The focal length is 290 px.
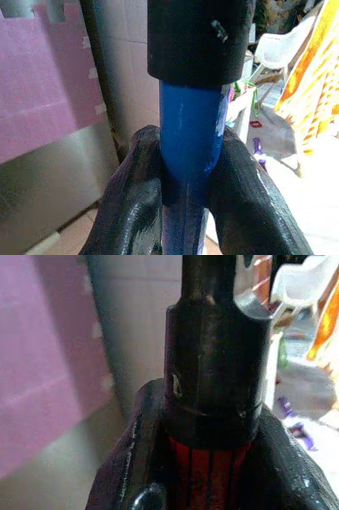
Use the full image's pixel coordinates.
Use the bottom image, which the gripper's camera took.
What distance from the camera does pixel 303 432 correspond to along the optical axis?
126.3 centimetres

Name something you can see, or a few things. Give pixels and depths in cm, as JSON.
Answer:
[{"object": "black cap", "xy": [218, 363], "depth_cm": 5.6}]

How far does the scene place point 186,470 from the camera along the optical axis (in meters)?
0.067

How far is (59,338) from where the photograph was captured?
618 millimetres

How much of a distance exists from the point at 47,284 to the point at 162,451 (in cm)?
59.9

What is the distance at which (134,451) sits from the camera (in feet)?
0.206

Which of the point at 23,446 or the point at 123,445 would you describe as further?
the point at 23,446

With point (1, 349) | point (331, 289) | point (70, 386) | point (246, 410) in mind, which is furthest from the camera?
point (331, 289)

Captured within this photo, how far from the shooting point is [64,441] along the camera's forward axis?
681mm

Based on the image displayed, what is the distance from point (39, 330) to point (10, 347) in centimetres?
6.7

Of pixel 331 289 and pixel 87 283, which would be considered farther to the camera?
pixel 331 289

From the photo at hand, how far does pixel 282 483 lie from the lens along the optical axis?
5.7 cm

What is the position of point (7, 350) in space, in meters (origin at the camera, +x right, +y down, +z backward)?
(-0.284, -0.056, -0.525)

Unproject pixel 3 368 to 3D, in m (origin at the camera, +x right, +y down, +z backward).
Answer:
(-0.291, -0.025, -0.524)

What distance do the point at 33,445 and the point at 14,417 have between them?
0.083 m

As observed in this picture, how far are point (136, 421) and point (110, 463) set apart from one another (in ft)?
0.044

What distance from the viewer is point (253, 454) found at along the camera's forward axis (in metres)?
0.066

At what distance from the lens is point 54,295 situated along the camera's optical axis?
59.4cm
